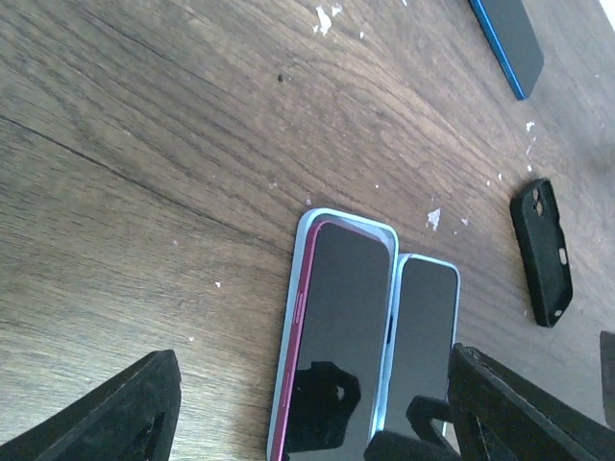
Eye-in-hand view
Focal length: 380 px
- Does reaching the light blue case @ [381, 230] mean moving the hand left or right?
- Right
- On the wrist camera, does the arm need to shift up or down to be pointed dead at the phone @ [503, 18]?
- Up
- Tell me the along-axis distance from the gripper's tips to the light blue case @ [381, 230].
- 15.2 cm
